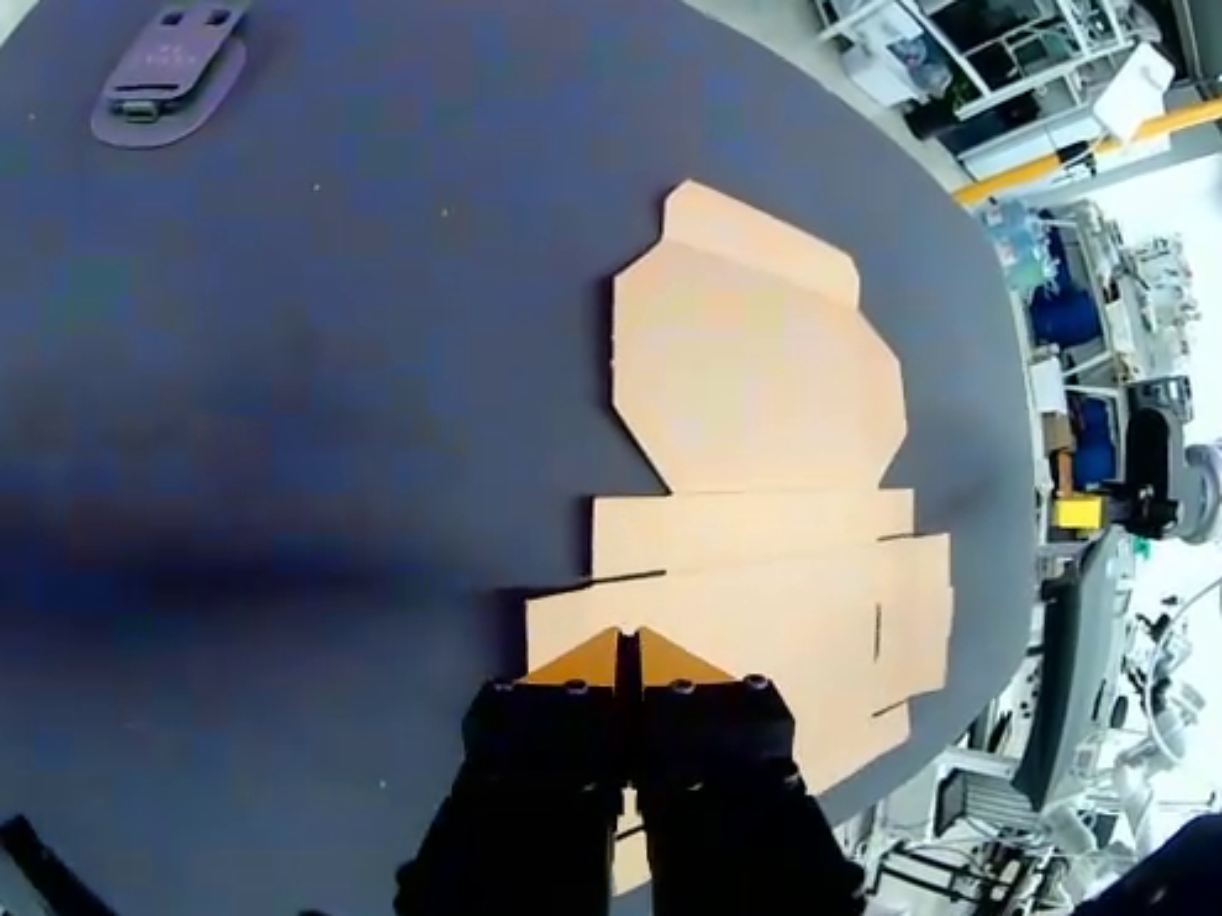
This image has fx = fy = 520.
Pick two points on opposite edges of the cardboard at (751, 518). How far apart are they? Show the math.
Real size: about 3.7 cm
Endpoints: (751, 494), (753, 561)
Size in pixels = sqrt((753 - 751)^2 + (561 - 494)^2) = 67 px
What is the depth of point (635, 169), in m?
0.268
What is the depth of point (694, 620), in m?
0.249
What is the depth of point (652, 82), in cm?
28.8
